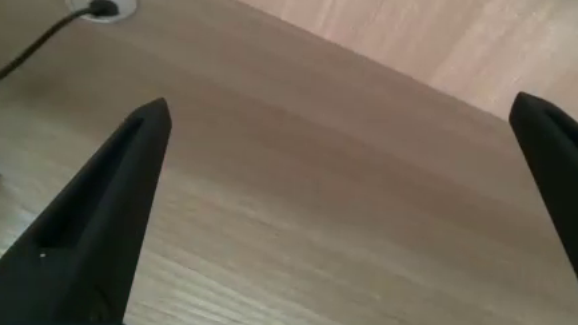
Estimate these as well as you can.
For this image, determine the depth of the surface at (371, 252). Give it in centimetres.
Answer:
Roughly 31.8 cm.
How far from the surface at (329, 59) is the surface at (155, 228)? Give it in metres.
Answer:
Roughly 0.241 m.
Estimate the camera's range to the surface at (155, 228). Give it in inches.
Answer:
Roughly 10.9 in.
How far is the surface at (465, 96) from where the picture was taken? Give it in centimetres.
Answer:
Roughly 45.8 cm.
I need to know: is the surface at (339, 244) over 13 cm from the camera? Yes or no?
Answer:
Yes.
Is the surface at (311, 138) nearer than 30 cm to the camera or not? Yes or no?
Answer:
No.
